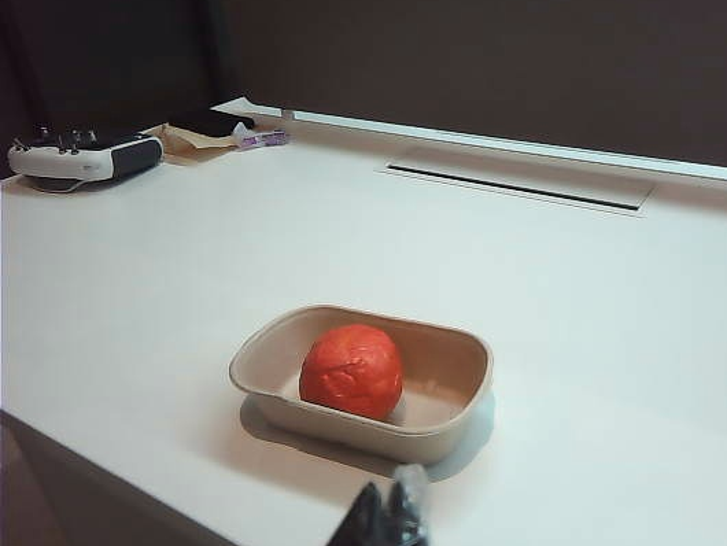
the orange at (353, 369) camera distance (cm)	41.7
the orange at (353, 369) est. width (cm)	6.9
lens-to-paper lunchbox at (453, 431) distance (cm)	39.8
